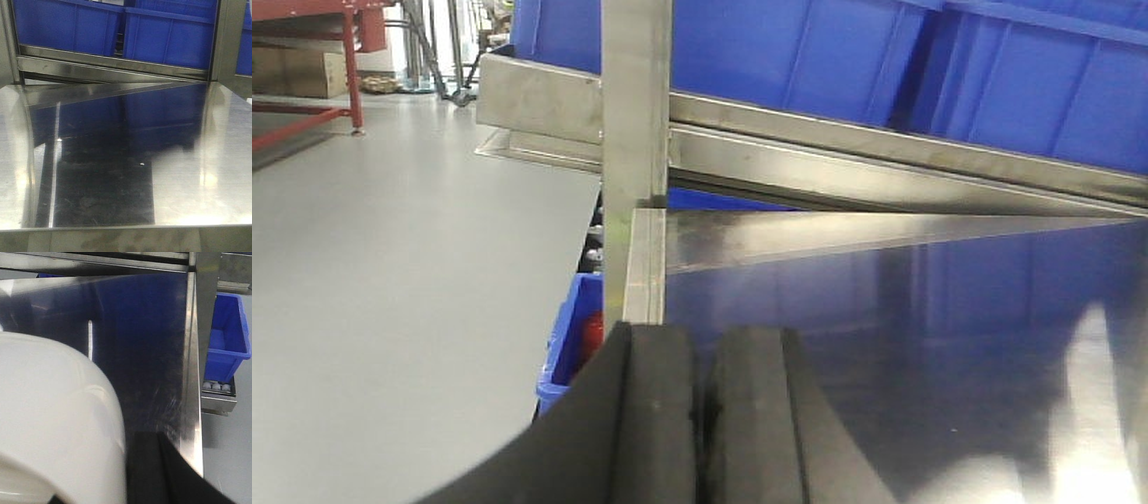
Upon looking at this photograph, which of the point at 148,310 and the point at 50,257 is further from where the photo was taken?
the point at 50,257

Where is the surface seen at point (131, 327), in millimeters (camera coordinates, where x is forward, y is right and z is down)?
(485, 10, -84)

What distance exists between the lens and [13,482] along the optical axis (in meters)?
0.152

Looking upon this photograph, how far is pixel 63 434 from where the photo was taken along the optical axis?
82mm

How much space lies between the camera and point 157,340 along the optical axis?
460 mm

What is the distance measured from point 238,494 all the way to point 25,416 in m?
1.070

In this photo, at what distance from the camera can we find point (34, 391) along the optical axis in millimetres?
89

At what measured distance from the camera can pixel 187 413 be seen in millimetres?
378

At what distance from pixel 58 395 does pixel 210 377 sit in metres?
0.975

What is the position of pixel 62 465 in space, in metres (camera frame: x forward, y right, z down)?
(0.076, -0.016, 0.023)

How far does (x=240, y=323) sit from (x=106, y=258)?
0.593 m

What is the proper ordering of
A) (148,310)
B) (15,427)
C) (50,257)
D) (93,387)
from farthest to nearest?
(50,257)
(148,310)
(93,387)
(15,427)

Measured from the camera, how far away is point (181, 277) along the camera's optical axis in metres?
0.561

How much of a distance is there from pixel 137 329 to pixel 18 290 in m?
0.280

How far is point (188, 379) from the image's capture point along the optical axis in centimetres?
41.0

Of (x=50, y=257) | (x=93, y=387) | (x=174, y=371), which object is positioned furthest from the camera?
(x=50, y=257)

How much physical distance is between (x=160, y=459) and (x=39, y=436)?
0.130ft

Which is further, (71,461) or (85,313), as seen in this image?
(85,313)

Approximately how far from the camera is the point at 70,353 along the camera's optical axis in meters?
0.117

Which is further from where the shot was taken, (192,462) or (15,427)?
(192,462)

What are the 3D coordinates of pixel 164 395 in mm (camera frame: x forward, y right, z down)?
(395, 52, 24)

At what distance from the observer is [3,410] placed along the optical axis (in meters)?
0.080
